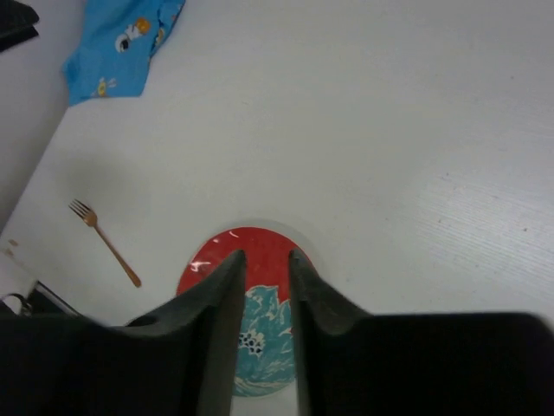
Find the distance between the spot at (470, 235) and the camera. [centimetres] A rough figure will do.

Close to 39cm.

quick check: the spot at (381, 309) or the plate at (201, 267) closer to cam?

Closer: the spot at (381, 309)

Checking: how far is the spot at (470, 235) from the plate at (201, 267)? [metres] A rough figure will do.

Roughly 0.34m.

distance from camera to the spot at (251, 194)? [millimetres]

498mm or so.

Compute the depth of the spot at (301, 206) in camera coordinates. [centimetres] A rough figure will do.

About 47cm from the camera.

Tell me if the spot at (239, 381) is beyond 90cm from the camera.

no

